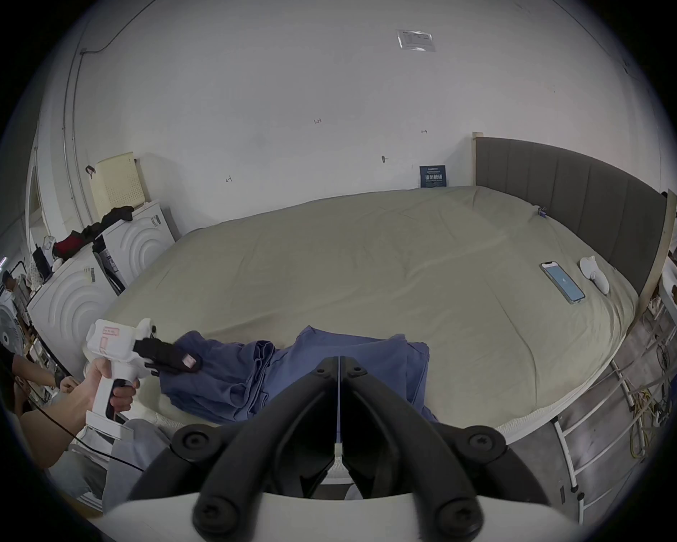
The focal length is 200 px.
Query: Is the camera closer to pixel (363, 331) than to pixel (242, 143)? Reply YES or NO.
Result: YES
Query: In this picture, how far from the camera is pixel (224, 179) (meters)?
Result: 1.140 m from the camera.
Query: Could you estimate how far pixel (257, 187) is from the camera (meters)?
Result: I'd say 1.180 m.
Query: How far does pixel (214, 194) lie from the point of view of this shot (meters)?
Result: Close to 1.192 m.
Query: How far from the camera would you say pixel (217, 200) is (meters)?
Result: Depth: 1.220 m.
